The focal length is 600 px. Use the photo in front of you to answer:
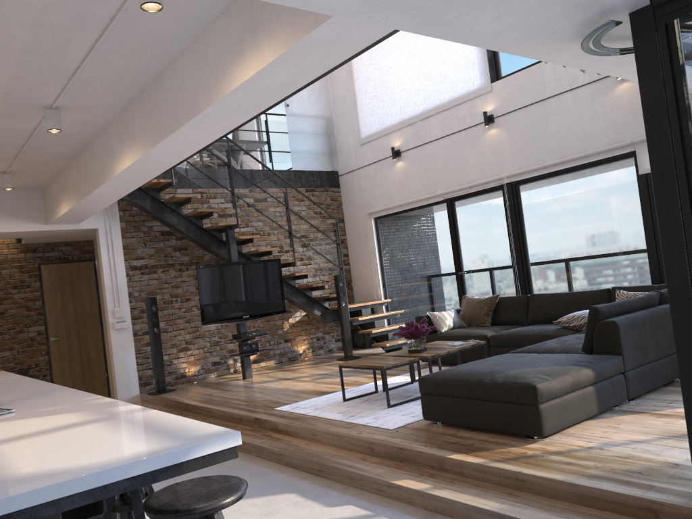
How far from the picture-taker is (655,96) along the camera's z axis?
8.12ft

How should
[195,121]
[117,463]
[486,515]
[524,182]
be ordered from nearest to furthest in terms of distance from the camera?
[117,463]
[486,515]
[195,121]
[524,182]

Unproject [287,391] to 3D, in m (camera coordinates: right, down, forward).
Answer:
(-0.63, 1.31, 6.41)

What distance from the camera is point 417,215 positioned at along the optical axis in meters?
8.74

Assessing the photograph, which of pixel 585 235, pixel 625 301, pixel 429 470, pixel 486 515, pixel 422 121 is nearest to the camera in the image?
pixel 486 515

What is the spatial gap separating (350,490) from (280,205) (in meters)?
5.04

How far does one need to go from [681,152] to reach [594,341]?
2.14 meters

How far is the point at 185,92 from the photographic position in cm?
383

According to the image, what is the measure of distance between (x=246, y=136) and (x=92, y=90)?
4.91 meters

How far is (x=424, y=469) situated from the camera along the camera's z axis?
3608 mm

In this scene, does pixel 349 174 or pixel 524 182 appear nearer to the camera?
pixel 524 182

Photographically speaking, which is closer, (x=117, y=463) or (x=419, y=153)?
(x=117, y=463)

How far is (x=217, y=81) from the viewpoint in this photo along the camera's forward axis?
3.47 meters

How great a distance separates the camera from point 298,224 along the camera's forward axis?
8272mm

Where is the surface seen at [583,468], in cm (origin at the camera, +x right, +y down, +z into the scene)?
(119, 100, 300)

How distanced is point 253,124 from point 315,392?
4.79m

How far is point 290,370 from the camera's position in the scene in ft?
26.4

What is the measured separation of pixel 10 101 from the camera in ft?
14.1

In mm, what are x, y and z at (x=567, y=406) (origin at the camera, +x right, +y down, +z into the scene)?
(1355, 841, 3657)

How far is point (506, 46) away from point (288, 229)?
5.66m

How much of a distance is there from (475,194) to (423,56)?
2103 mm

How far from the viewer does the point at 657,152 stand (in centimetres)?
249

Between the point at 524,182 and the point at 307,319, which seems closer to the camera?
the point at 524,182
